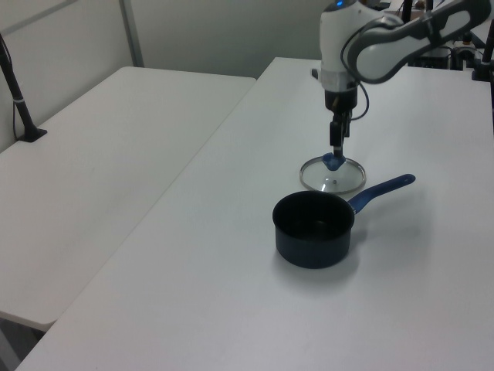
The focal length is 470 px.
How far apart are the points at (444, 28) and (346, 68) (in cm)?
22.3
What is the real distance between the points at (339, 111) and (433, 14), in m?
0.303
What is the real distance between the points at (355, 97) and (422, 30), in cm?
24.7
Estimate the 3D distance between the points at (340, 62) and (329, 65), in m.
0.023
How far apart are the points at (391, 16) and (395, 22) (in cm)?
2.3
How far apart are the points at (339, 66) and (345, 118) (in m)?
0.142
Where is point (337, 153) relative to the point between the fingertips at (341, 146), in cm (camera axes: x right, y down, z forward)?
-1.9, 2.1, -4.8
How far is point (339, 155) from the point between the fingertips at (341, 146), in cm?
5.7
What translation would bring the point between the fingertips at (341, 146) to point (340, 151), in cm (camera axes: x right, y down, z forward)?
-1.5, 1.6, -5.7
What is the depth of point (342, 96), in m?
1.057
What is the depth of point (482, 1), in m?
0.807
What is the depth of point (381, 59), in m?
0.884
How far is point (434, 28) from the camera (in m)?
0.841
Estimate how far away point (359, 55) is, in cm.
89.9
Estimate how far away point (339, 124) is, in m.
1.069
